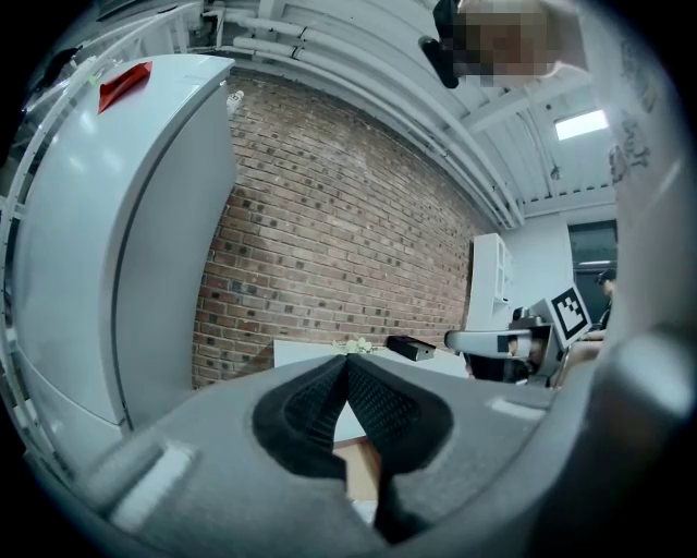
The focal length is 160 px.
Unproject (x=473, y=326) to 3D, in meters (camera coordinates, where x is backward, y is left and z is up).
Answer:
(-1.342, -1.233, -0.465)

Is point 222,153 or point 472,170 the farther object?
point 472,170

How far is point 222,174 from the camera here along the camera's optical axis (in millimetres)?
475

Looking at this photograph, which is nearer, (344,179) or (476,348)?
(476,348)

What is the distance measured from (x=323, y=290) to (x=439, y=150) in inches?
65.03

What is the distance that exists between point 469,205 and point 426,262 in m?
1.227

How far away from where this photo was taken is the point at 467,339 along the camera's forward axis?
0.518 ft

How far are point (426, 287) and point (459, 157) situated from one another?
1.355 metres

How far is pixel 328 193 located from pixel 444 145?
1284 millimetres

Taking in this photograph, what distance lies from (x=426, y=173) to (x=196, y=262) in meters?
1.765

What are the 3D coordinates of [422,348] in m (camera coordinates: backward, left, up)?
(-0.876, -0.444, -0.408)

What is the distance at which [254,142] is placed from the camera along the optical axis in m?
0.697

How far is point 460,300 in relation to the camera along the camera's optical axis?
1.479 meters

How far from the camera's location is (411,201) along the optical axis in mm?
1176

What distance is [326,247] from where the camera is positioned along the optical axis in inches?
34.95

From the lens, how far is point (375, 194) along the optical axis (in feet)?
3.377

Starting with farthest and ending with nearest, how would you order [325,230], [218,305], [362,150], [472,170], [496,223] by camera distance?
1. [496,223]
2. [472,170]
3. [362,150]
4. [325,230]
5. [218,305]

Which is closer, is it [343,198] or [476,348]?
[476,348]

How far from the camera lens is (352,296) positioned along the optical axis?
957 mm

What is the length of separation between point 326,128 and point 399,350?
153.2 centimetres

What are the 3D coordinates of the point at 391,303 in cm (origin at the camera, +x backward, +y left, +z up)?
(-108.4, -30.5, -16.8)

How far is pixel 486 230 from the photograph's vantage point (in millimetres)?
1848

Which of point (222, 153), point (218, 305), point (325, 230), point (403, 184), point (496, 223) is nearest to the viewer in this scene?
point (222, 153)
